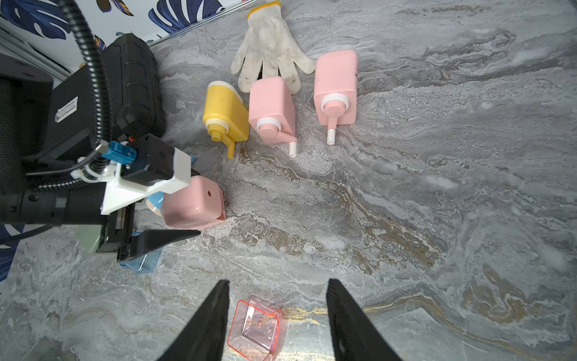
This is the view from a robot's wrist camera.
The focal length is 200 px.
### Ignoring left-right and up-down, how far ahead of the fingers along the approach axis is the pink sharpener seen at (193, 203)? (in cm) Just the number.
16.3

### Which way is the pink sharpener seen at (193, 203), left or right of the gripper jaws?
left

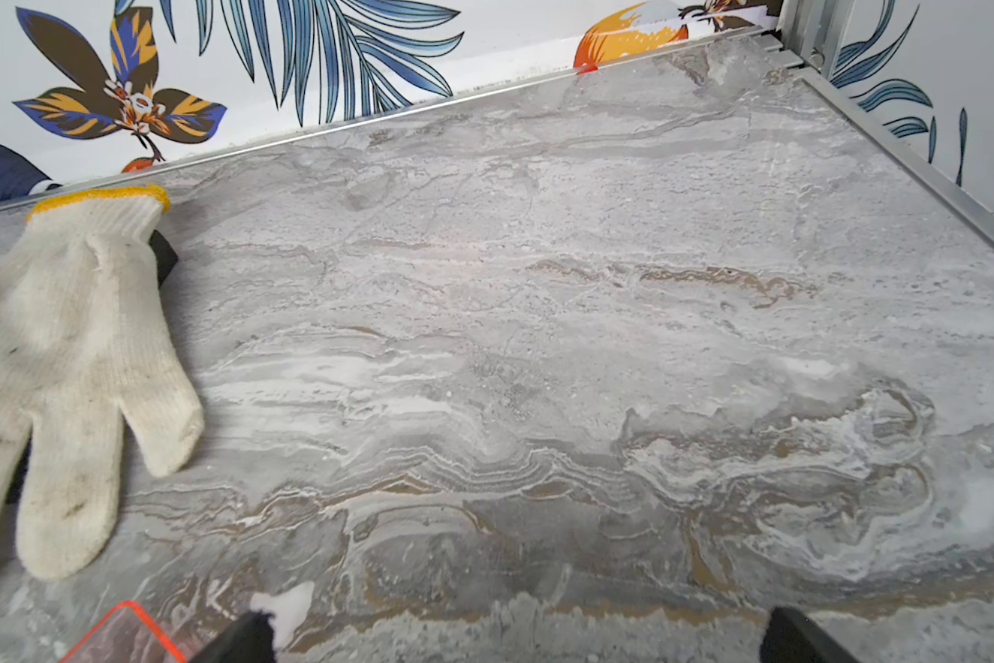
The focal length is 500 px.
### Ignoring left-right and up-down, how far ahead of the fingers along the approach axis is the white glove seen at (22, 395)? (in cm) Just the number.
11.5

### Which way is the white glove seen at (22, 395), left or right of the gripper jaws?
left

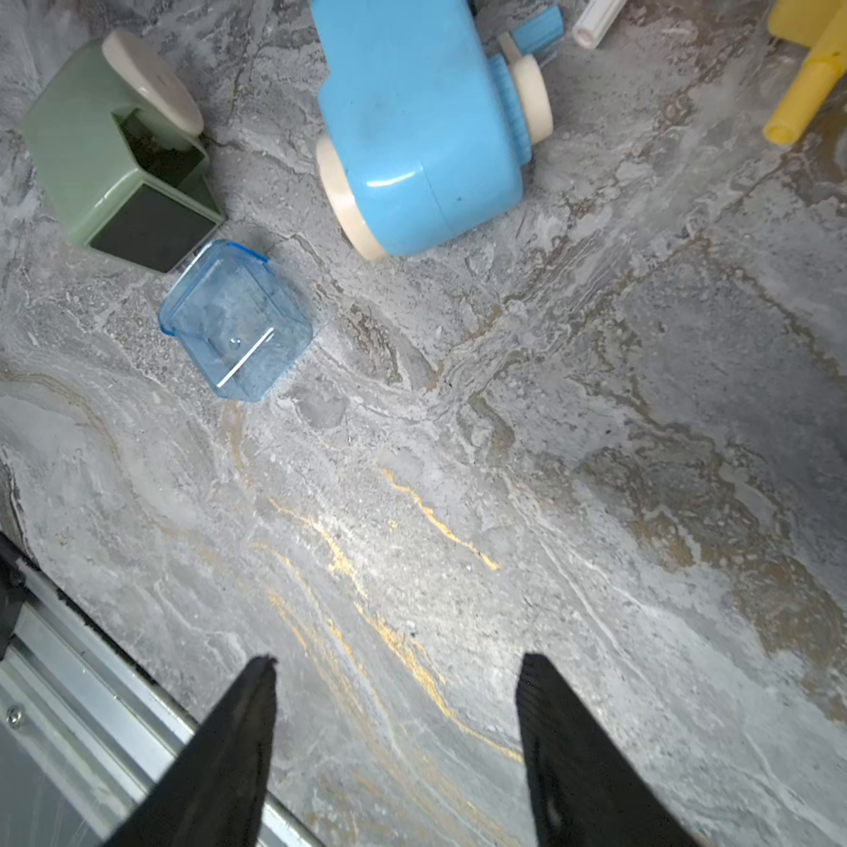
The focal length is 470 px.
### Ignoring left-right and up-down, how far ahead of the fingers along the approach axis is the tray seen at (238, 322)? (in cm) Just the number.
17.4

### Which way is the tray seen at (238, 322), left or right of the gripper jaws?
left

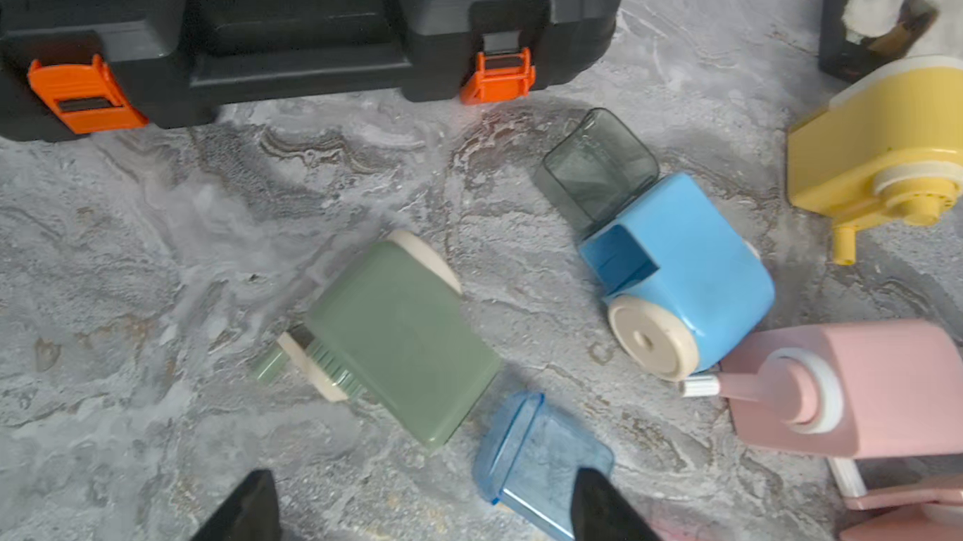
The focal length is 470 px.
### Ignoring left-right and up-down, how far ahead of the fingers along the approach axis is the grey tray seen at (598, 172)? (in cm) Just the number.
22.5

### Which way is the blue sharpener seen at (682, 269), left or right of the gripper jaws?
right

